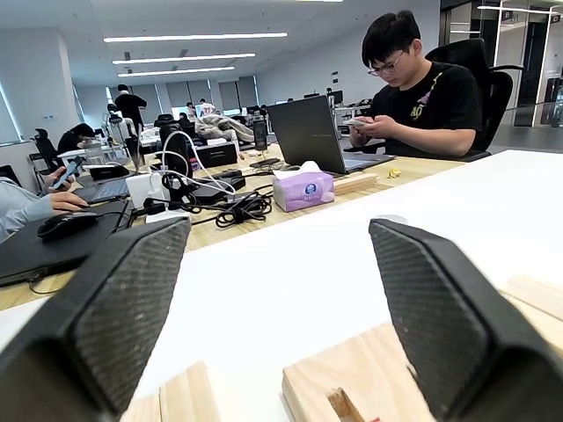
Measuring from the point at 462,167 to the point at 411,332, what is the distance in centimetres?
84.0

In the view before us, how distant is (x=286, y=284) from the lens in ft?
1.14

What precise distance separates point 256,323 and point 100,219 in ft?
1.82

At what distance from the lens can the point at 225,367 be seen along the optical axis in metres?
0.24

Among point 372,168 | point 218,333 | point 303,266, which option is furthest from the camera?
point 372,168

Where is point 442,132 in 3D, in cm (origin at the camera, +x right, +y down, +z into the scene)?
(61.0, -32.0, 100.0)

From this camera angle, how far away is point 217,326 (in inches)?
11.48

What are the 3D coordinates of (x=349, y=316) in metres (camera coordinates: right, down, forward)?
(0.074, 0.105, 0.282)

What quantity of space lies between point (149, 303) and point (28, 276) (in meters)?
0.53

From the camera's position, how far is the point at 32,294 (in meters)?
0.41

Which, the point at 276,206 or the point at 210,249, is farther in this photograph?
the point at 276,206

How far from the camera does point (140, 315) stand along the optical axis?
2.64 inches

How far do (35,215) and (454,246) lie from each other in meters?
1.01

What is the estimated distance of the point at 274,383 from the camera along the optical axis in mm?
223

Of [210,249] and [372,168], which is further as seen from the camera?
[372,168]

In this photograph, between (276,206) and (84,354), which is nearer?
(84,354)

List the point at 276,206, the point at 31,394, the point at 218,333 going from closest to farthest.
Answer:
the point at 31,394 → the point at 218,333 → the point at 276,206

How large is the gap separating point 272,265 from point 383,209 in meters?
0.28

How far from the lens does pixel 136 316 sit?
66mm

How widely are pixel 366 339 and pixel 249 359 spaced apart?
0.354 feet

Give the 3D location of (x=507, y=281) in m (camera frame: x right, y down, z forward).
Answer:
(0.254, 0.072, 0.298)

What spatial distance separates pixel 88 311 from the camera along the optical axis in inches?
1.99

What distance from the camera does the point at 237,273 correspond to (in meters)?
0.39
